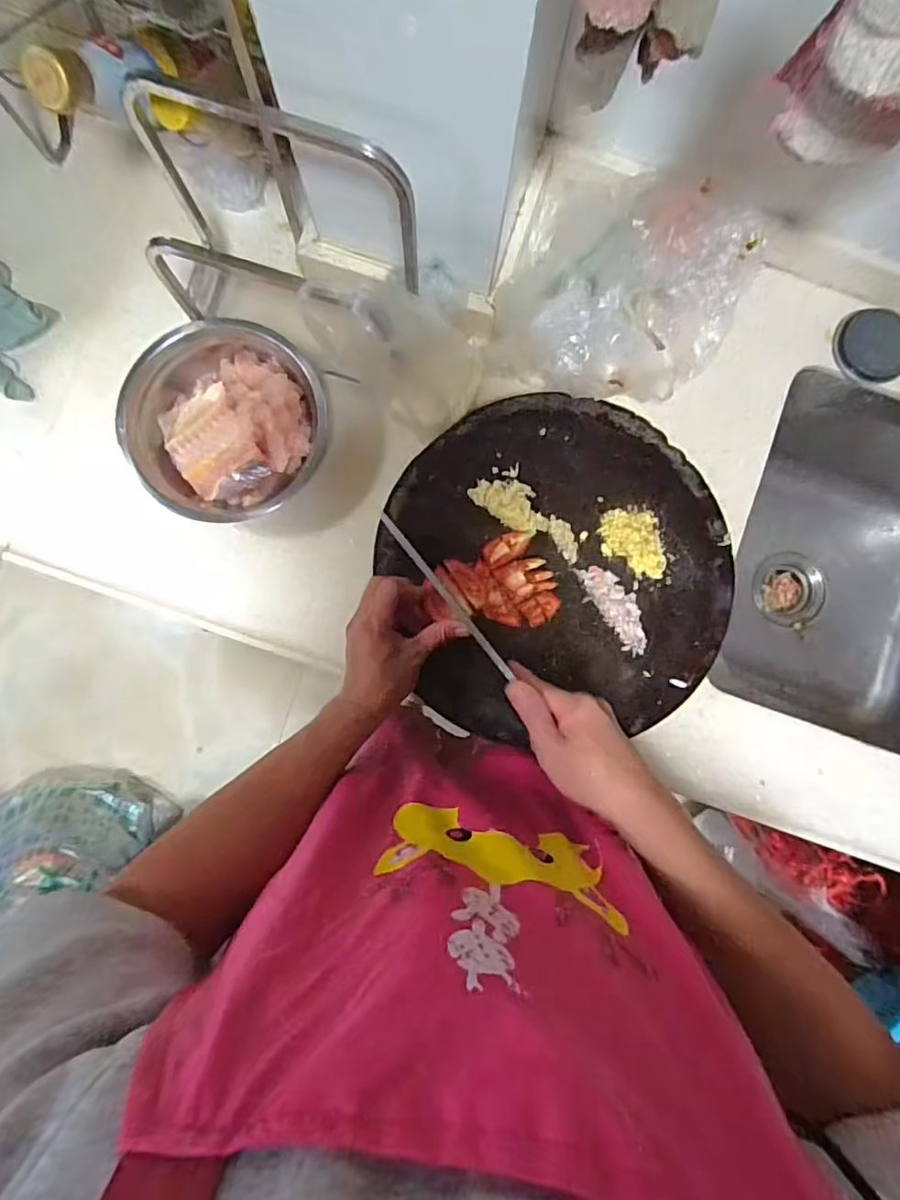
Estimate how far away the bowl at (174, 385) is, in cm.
58.9
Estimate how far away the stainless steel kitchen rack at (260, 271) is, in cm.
48.5
